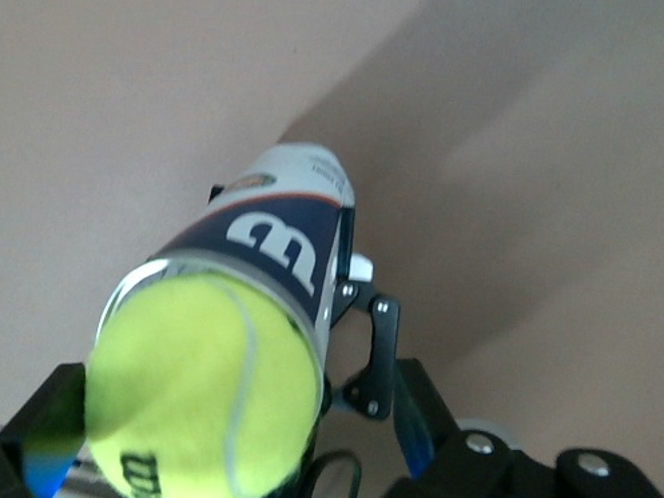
Operator: Plotting raw top-origin pixel (x, y) centers on a standard y-up chart, which point sits nearer the chart's bottom, the dark logo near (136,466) or the tennis ball?
1. the tennis ball
2. the dark logo
Robot: 1
Operator: To slide the dark logo toward the centre of the photo, which side of it should I push, left or right?
1. left
2. right
Robot: 1
Operator: If the robot must leave behind whichever item appears nearer the top of the photo, which of the dark logo or the tennis ball does it take?
1. the dark logo
2. the tennis ball
Robot: 1
Operator: Suppose the tennis ball gets nudged to the right in the picture; would it end up more centred?
1. no
2. yes
Robot: 2
Operator: With the gripper at the image centre, which of its sides is less likely to bump the dark logo, left or right?
1. left
2. right
Robot: 2
